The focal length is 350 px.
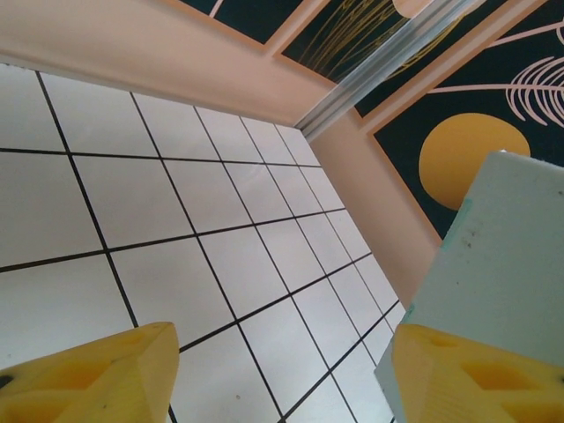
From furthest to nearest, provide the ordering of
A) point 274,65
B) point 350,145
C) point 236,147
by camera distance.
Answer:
1. point 350,145
2. point 274,65
3. point 236,147

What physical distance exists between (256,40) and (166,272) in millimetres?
355

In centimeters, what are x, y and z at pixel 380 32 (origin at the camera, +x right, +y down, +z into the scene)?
(18.0, -32.7, 62.4)

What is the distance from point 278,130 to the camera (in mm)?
661

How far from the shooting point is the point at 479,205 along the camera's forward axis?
120 millimetres

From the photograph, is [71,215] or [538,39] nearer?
[71,215]

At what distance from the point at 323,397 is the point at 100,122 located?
378 mm

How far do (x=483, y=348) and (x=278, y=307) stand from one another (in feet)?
1.123

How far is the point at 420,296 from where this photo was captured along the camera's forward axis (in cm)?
13.4

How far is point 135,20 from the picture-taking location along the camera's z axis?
1.235 ft

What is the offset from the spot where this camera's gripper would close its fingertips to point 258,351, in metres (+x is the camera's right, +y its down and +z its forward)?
(-0.023, 0.104, 0.256)

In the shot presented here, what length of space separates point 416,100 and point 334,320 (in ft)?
1.516

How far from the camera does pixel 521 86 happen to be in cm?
58.3

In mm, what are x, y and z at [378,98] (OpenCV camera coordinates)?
(202, -237, 716)

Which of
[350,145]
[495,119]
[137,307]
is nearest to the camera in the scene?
[137,307]

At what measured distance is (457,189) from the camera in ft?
2.122

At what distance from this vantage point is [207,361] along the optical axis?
0.304m

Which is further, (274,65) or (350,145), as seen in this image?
(350,145)

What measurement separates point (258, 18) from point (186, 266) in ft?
1.113

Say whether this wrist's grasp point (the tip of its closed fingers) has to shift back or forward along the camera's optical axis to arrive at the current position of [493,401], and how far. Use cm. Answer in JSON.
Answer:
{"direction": "back", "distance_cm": 3.6}

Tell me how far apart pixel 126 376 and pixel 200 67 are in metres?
0.488

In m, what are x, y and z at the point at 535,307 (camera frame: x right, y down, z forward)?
(0.078, 0.029, 0.105)

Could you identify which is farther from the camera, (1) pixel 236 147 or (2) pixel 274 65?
(2) pixel 274 65

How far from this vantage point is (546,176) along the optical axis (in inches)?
4.21

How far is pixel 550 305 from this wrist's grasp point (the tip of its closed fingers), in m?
0.080

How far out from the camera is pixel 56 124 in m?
0.321

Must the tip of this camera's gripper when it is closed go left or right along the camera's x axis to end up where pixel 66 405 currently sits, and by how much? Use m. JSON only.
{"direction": "left", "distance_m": 0.037}
